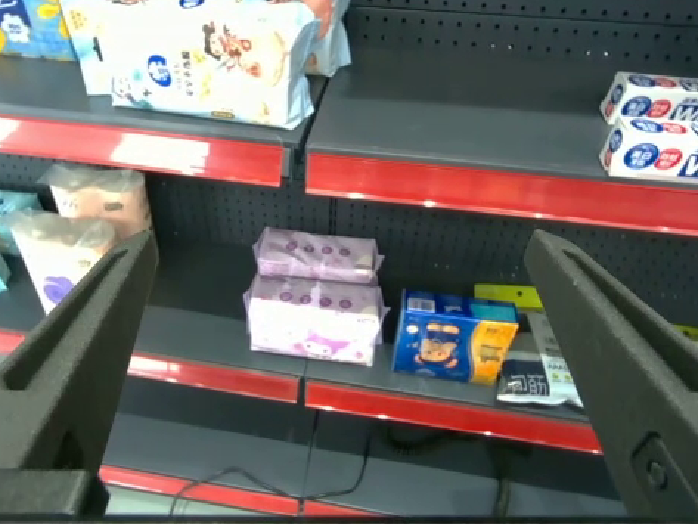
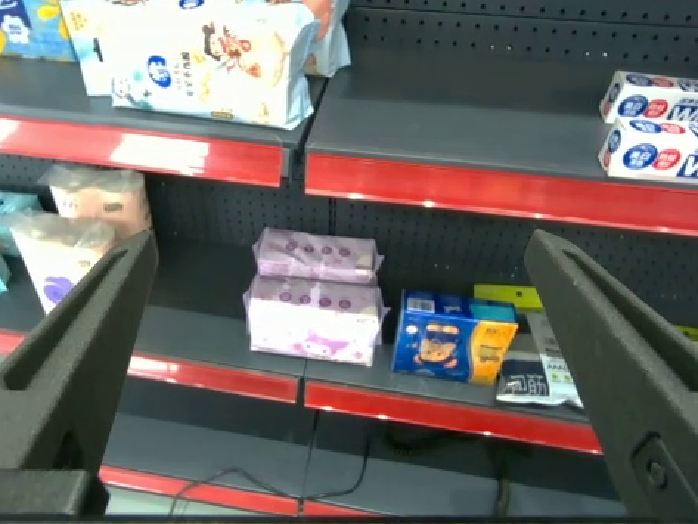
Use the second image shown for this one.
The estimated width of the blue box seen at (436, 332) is 16.0 centimeters.
